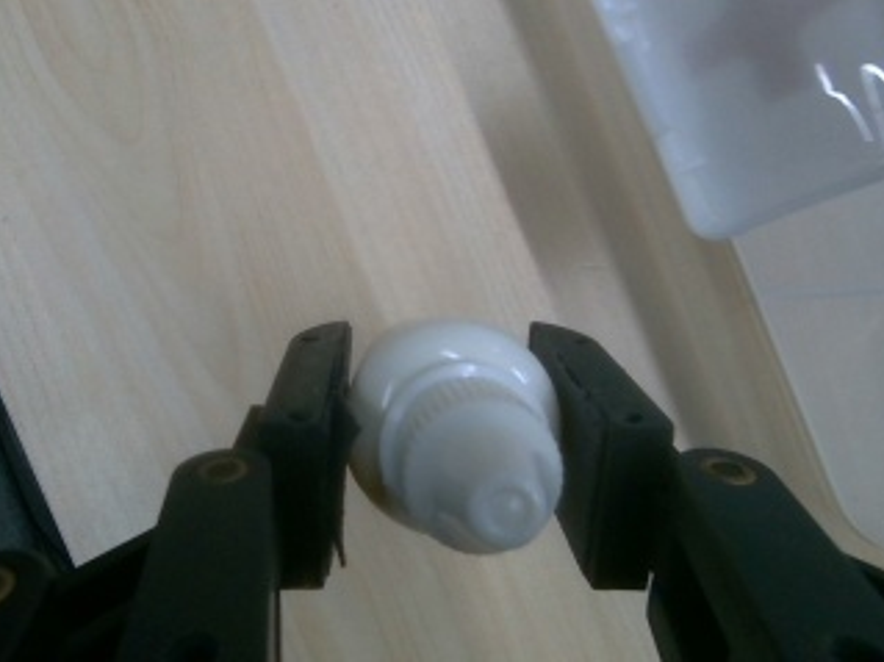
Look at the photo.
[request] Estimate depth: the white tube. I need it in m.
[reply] 0.073 m
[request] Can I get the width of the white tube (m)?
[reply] 0.027 m
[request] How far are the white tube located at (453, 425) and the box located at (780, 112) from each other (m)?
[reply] 0.090 m
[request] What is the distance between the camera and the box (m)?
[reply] 0.109 m
